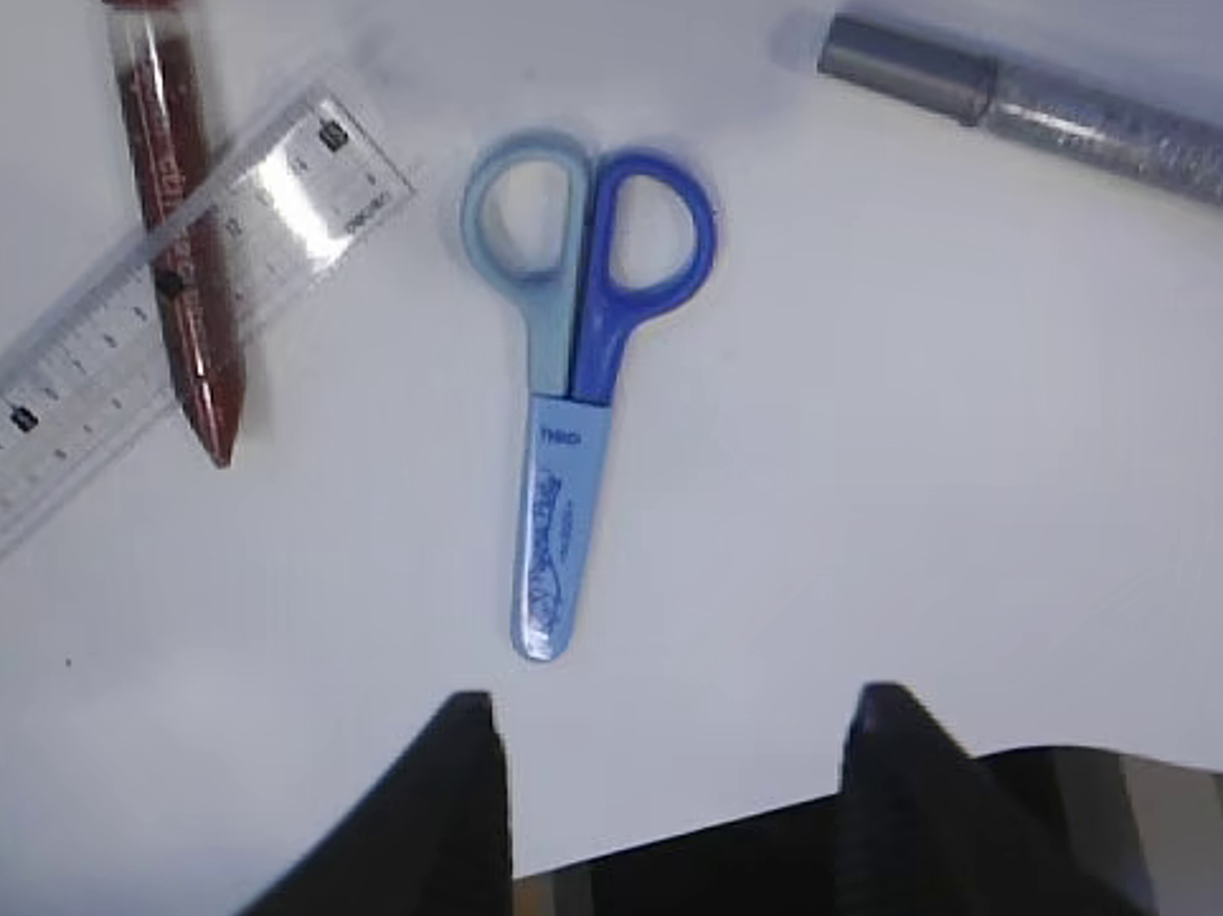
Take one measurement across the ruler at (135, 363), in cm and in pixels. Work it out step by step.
Actual size ~ 3.2 cm
Edges: (74, 293), (174, 407)
Size in the image = sqrt((174 - 74)**2 + (407 - 293)**2) = 152 px
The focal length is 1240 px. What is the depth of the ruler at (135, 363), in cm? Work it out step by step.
Distance = focal length * actual size / size in the image = 1240 * 3.2 / 152 = 26.1 cm
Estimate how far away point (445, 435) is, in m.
0.28
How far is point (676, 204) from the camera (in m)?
0.26
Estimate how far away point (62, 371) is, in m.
0.28
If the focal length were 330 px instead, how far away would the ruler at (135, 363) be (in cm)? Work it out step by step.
Distance = focal length * actual size / size in the image = 330 * 3.2 / 152 = 6.9 cm
